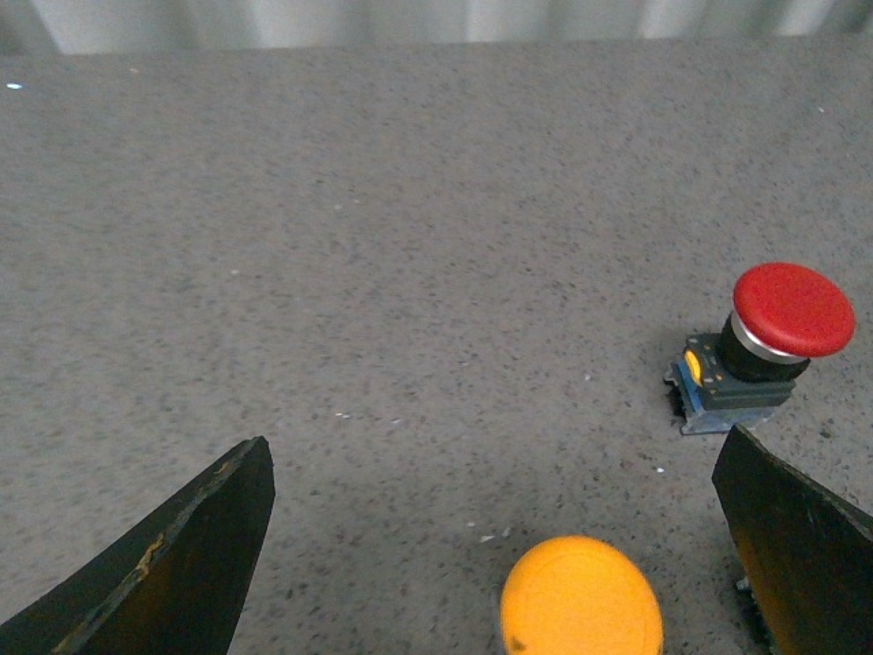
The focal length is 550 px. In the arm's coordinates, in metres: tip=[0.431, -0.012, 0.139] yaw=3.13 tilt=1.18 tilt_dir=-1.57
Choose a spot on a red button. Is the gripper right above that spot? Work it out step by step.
Red button: at (789, 306)
Spot straight below the gripper: (457, 596)
Offset right in the image ~ 0.109 m
Offset up in the image ~ 0.074 m
Image right, in the arm's axes = (cos(yaw), sin(yaw)) = (cos(3.13), sin(3.13)) = (-1.000, 0.012)
Image up, in the arm's axes = (-sin(yaw), cos(yaw)) = (-0.012, -1.000)
Move = offset right * image right + offset up * image up = 0.109 * (-1.000, 0.012) + 0.074 * (-0.012, -1.000) = (-0.110, -0.073) m
New position = tip + move = (0.431, -0.012) + (-0.110, -0.073) = (0.321, -0.085) m
Length of the move = sqrt((-0.110)**2 + (-0.073)**2) = 0.132 m
Lined up (within 0.02 m)? 0.132 >= 0.02, so no
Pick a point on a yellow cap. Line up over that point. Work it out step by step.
Yellow cap: at (574, 599)
Spot straight below the gripper: (457, 596)
Offset right in the image ~ 0.024 m
Offset up in the image ~ -0.017 m
Image right, in the arm's axes = (cos(yaw), sin(yaw)) = (cos(3.13), sin(3.13)) = (-1.000, 0.012)
Image up, in the arm's axes = (-sin(yaw), cos(yaw)) = (-0.012, -1.000)
Move = offset right * image right + offset up * image up = 0.024 * (-1.000, 0.012) + (-0.017) * (-0.012, -1.000) = (-0.024, 0.017) m
New position = tip + move = (0.431, -0.012) + (-0.024, 0.017) = (0.407, 0.005) m
Length of the move = sqrt((-0.024)**2 + 0.017**2) = 0.029 m
Already lined up (within 0.02 m)? 0.029 >= 0.02, so no
